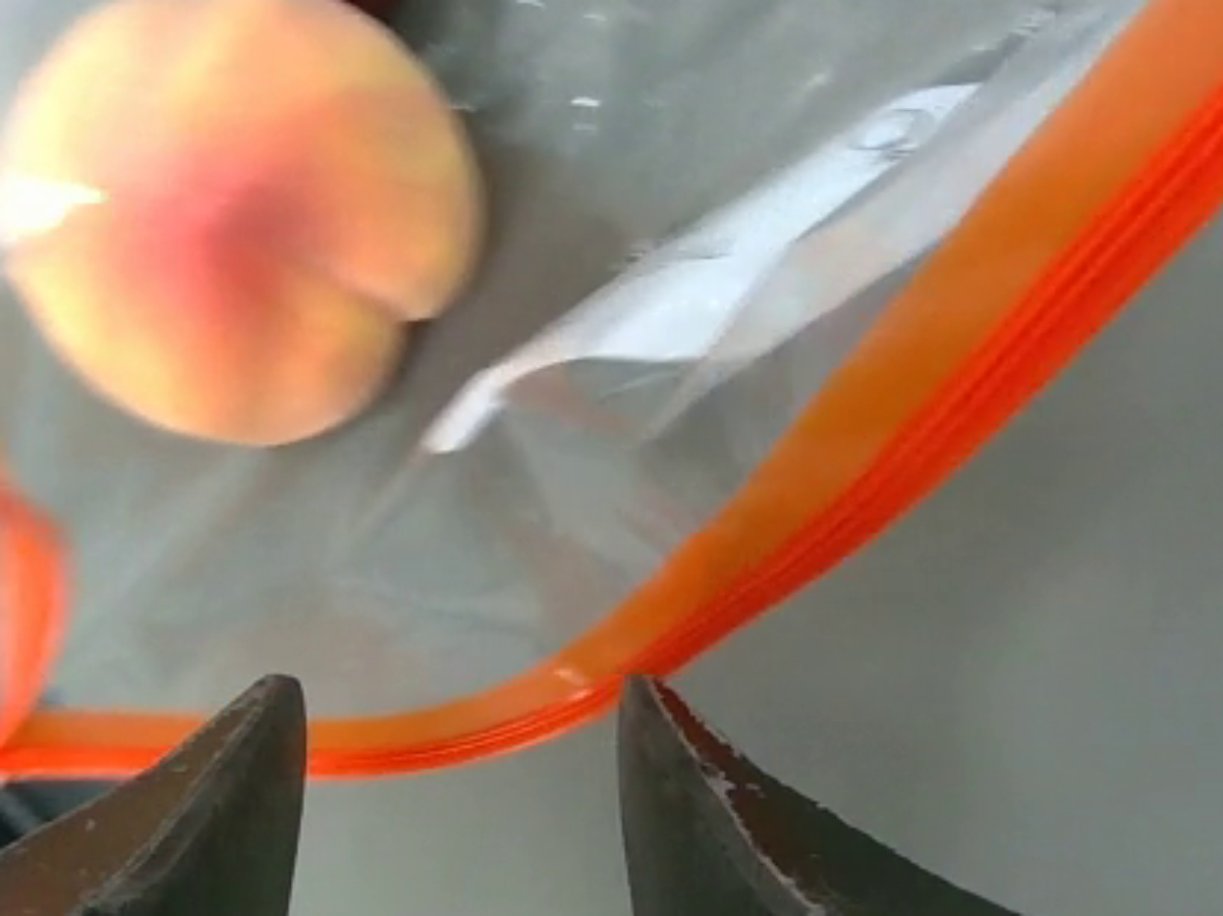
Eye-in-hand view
Someone wants to drag the peach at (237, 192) to the bag at (638, 481). Do they drag it right or left in the picture?
A. right
B. left
Answer: A
Which vertical direction in the frame gets the bag at (638, 481) over to the peach?
A. up
B. down
Answer: A
Is the peach too wide to fit in the gripper, which opens to 10 centimetres?
A. No
B. Yes
Answer: A
